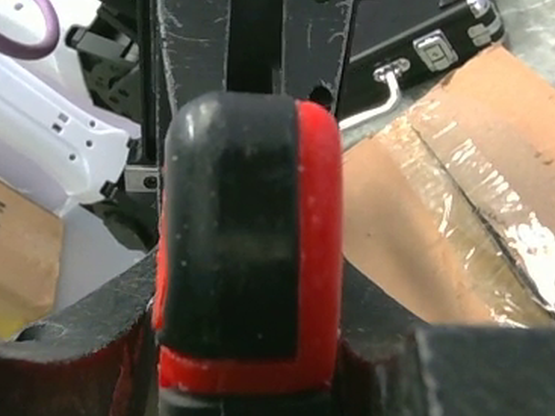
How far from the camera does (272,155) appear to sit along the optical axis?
2.67 inches

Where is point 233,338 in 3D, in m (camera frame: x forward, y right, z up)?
(0.068, -0.005, -0.014)

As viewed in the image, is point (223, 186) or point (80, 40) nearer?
point (223, 186)

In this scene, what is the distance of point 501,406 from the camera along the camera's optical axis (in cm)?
3.2

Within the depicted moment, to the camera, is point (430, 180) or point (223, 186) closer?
point (223, 186)

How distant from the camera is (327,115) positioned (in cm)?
7.4

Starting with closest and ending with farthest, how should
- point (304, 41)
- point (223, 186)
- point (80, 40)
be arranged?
point (223, 186) < point (304, 41) < point (80, 40)

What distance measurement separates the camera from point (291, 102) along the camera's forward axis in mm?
73

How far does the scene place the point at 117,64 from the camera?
301mm

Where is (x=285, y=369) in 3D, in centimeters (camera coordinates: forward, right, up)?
(6.9, 0.1, -1.8)

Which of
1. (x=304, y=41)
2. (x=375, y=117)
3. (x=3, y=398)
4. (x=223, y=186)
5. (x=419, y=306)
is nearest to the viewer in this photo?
(x=3, y=398)

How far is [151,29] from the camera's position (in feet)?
0.596

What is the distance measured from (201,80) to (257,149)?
109 millimetres

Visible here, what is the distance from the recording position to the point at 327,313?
7.0 cm

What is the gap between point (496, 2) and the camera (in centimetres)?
57.4

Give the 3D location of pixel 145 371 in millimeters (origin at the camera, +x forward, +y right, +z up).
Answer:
(79, -17, -21)

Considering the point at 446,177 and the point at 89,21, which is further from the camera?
the point at 446,177

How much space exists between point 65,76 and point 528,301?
27.2cm

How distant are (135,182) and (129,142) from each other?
31.4 cm

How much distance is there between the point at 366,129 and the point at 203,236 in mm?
529

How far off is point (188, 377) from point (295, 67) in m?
0.121

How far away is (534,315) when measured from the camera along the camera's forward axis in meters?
0.289

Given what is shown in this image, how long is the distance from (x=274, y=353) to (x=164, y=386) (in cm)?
1.5
